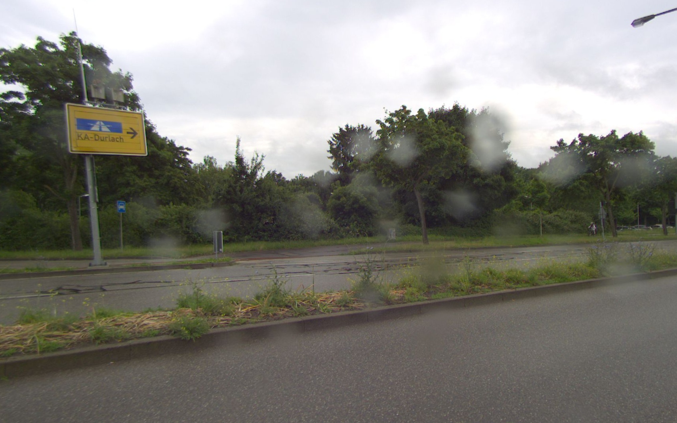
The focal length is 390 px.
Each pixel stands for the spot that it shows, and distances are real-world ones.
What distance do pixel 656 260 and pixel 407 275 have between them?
29.4 feet

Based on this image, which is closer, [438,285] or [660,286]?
[438,285]

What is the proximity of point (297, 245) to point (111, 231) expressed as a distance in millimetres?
12087

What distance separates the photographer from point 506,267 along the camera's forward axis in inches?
326

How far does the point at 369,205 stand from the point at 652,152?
27.9 meters

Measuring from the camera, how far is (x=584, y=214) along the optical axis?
157 ft

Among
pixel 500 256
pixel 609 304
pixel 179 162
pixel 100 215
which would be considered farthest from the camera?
pixel 179 162

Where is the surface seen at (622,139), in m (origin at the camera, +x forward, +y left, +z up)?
(36.32, -26.00, 6.32)

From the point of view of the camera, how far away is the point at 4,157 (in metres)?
22.0

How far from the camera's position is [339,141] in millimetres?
60522

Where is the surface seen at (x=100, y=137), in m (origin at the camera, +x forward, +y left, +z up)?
(12.03, 7.40, 2.21)

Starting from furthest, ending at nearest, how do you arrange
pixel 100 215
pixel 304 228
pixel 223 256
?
1. pixel 304 228
2. pixel 100 215
3. pixel 223 256

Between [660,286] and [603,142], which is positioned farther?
[603,142]

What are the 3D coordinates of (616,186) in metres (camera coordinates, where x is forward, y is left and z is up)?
(41.01, -28.81, 2.47)

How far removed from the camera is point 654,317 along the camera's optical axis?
5913 mm

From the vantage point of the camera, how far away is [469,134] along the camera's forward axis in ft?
118

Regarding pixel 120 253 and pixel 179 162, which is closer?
pixel 120 253

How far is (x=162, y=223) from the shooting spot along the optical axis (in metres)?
26.1

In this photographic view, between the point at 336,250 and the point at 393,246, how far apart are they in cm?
363

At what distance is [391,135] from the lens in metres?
23.9

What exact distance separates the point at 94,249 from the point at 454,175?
28.2 m

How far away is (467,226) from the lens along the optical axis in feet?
118

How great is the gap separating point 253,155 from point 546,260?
2281cm
